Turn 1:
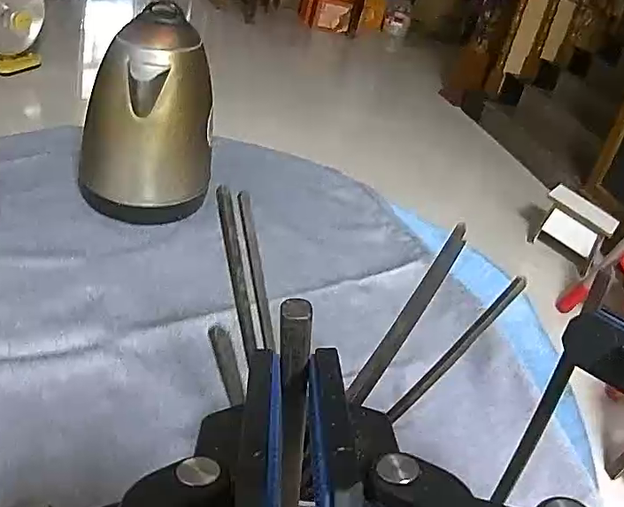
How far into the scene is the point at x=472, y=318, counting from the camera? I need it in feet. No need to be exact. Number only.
2
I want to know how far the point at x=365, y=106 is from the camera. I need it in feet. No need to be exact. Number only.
9
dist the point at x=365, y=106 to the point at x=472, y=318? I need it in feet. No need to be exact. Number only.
8
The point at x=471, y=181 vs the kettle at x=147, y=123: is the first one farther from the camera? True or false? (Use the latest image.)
true
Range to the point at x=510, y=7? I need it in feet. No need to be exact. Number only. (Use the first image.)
9
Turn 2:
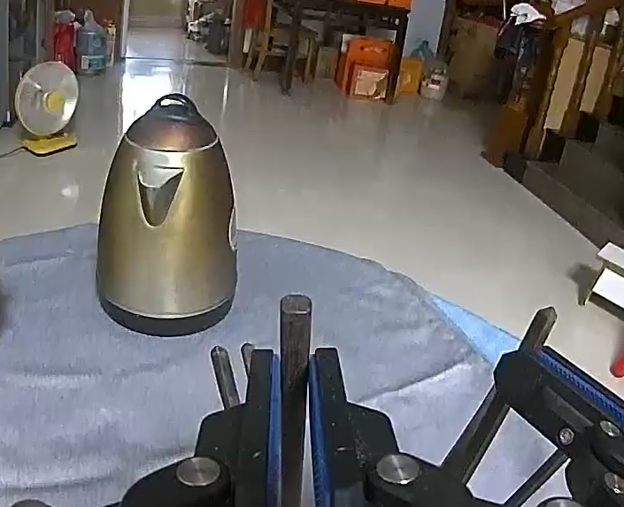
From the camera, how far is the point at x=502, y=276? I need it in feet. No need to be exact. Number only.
7
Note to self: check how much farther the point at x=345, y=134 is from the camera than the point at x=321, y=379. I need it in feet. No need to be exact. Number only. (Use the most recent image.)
10
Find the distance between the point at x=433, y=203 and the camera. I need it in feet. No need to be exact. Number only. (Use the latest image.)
8
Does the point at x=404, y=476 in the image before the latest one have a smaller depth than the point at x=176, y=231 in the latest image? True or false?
true
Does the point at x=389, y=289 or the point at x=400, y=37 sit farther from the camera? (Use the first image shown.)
point at x=400, y=37
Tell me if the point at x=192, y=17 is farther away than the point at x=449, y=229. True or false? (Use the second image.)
true
